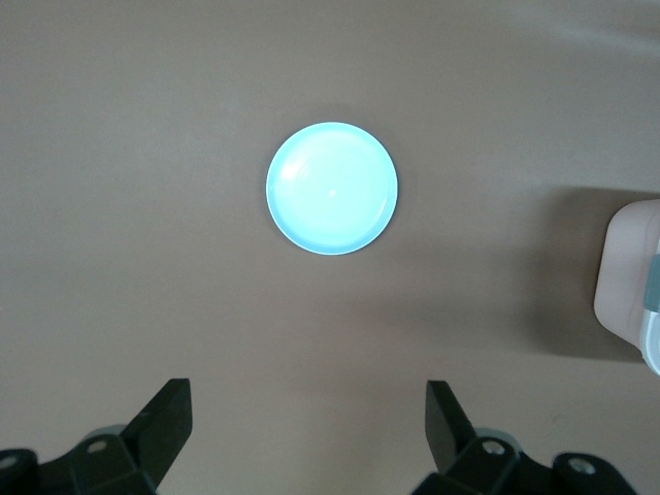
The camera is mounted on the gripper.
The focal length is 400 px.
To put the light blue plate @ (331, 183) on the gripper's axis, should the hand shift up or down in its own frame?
Up.
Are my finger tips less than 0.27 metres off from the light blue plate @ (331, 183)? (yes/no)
No.
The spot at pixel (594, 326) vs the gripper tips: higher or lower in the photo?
Higher.
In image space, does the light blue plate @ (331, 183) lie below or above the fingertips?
Above.
